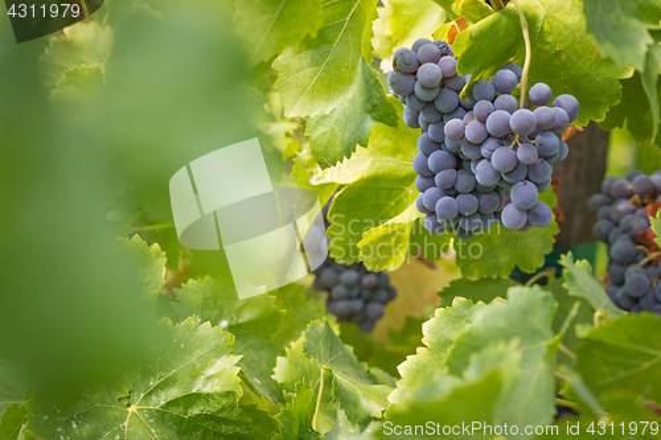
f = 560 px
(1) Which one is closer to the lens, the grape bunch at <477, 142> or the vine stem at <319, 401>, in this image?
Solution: the grape bunch
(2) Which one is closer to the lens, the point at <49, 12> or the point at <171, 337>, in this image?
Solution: the point at <171, 337>
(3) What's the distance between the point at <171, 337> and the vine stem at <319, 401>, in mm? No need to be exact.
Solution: 118 mm
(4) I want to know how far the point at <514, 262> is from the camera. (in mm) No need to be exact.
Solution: 510 mm
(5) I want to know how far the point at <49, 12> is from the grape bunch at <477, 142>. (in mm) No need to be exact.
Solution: 395 mm
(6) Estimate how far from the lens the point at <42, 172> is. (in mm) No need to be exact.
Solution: 475 mm
